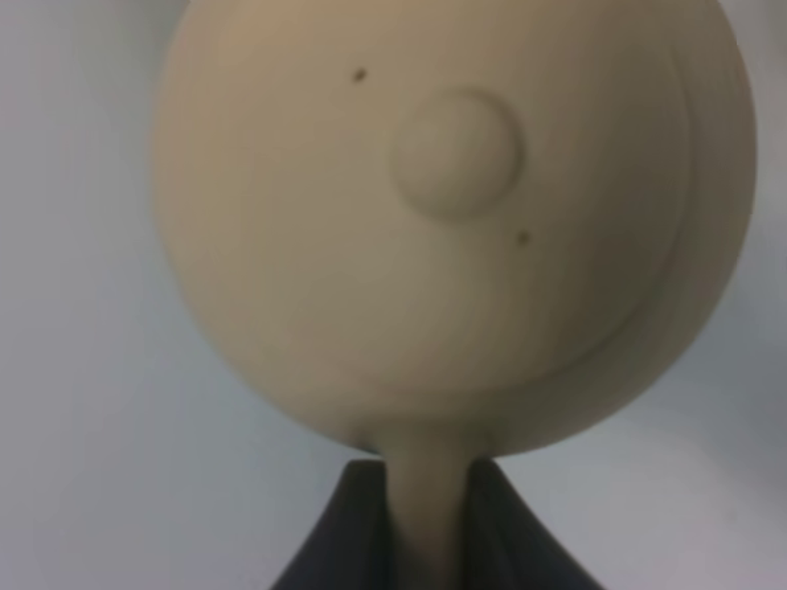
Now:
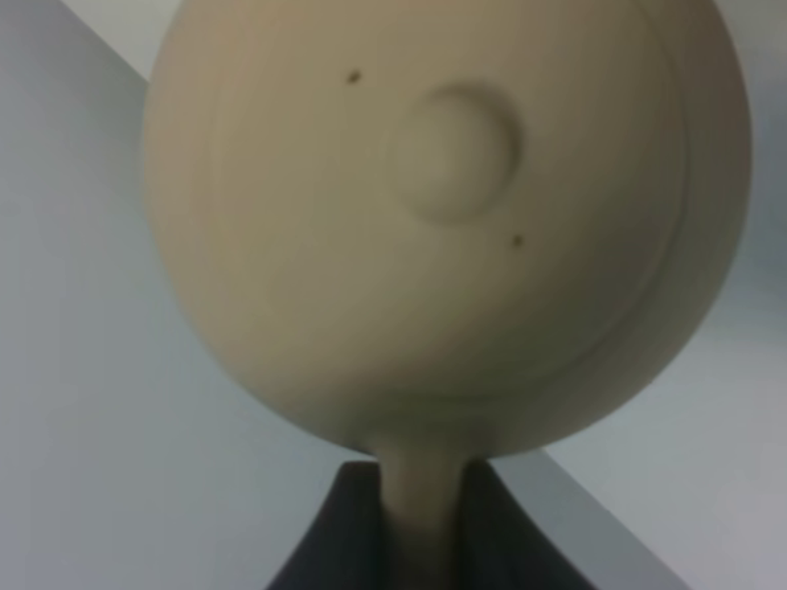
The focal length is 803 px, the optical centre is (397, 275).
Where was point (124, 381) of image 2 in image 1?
[21, 227]
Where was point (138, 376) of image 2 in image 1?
[36, 228]
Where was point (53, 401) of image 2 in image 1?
out of view
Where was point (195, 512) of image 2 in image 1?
[42, 383]
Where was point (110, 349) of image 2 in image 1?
[18, 190]
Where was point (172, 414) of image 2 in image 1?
[56, 279]
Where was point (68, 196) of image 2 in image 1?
[34, 23]
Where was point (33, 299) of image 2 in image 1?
out of view
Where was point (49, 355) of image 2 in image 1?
out of view
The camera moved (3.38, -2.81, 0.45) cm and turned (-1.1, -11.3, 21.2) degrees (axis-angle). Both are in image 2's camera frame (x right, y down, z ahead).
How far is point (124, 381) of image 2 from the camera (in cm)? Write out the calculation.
In image 1: (21, 227)
Lens distortion: small
With the camera's turn undone = (21, 227) rotated by (1.1, 11.3, -21.2) degrees = (201, 318)
Parallax in x = 201 - 124 = 77 px
Pixels from centre = 201 - 397 = -196 px
Depth = (focal length * move right - pixels from centre * move ahead) / parallax = (803 * 3.38 - (-196) * 0.45) / 77 = (2714.14 - (-88.2)) / 77 = 2802.34 / 77 = 36.4 cm
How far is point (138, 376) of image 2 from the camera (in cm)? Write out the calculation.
In image 1: (36, 228)
Lens distortion: small
With the camera's turn undone = (36, 228) rotated by (1.1, 11.3, -21.2) degrees = (214, 314)
Parallax in x = 214 - 138 = 76 px
Pixels from centre = 214 - 397 = -183 px
Depth = (focal length * move right - pixels from centre * move ahead) / parallax = (803 * 3.38 - (-183) * 0.45) / 76 = (2714.14 - (-82.35)) / 76 = 2796.49 / 76 = 36.8 cm
